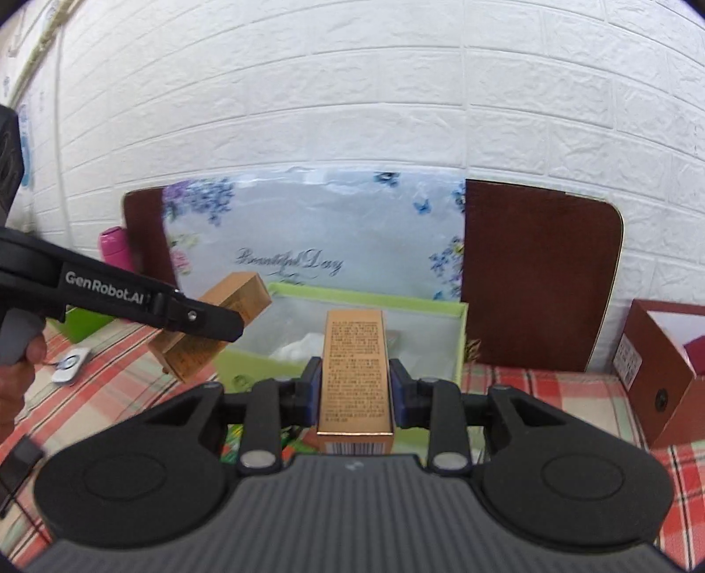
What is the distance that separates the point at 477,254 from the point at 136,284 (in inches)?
13.99

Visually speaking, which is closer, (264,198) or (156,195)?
(264,198)

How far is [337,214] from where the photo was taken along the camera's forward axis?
1.329 ft

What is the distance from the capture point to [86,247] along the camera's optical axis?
0.677 meters

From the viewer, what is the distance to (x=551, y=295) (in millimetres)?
357

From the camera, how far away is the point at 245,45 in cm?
36.1

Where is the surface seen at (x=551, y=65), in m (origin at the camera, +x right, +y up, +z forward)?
(0.233, 0.261, 0.266)

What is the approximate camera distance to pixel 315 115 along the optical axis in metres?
0.384

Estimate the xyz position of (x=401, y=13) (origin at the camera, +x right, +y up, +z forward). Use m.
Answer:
(0.058, 0.333, 0.294)

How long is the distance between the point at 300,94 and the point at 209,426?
1.383ft

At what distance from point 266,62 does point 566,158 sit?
412mm

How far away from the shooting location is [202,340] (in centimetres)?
16.9

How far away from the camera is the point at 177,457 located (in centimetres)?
5.1

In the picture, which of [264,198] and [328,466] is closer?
[328,466]

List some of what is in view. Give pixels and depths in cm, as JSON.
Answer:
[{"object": "pink bottle", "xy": [116, 249], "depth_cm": 50.4}]

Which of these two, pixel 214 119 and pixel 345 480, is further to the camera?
pixel 214 119

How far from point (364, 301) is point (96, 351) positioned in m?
0.495

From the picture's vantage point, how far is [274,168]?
1.407ft
